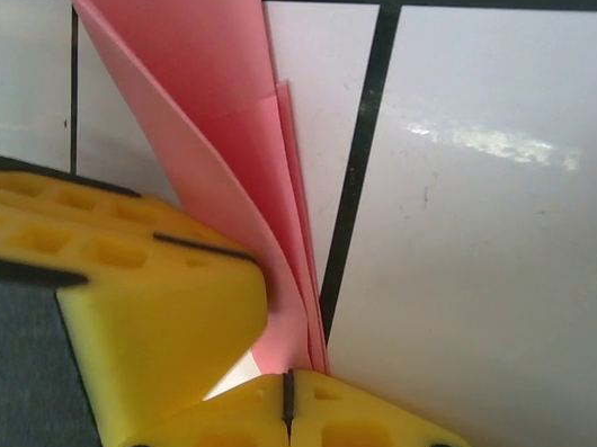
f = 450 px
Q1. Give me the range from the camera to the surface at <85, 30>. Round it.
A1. 12 cm.

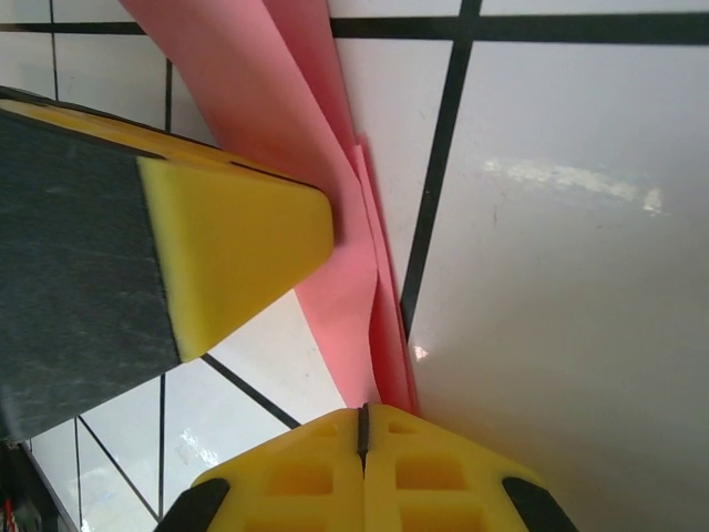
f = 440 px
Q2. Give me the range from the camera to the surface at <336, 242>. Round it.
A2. 10 cm.

